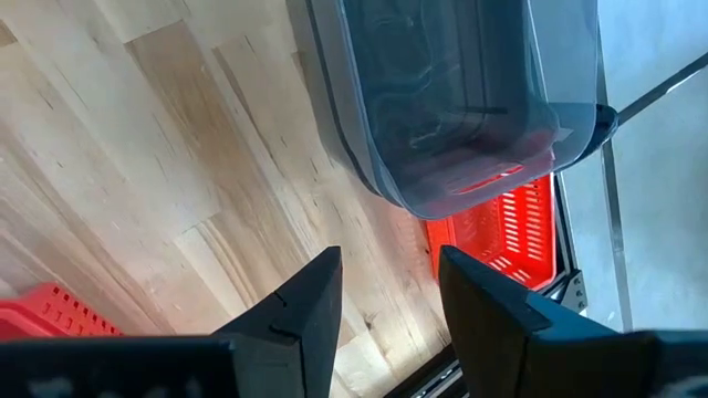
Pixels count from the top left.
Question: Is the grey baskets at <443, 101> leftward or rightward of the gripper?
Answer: Right

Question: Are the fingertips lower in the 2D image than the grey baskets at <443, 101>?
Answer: Yes

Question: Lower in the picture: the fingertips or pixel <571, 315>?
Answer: Pixel <571, 315>

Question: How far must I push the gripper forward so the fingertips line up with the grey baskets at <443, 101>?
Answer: About 22.5cm

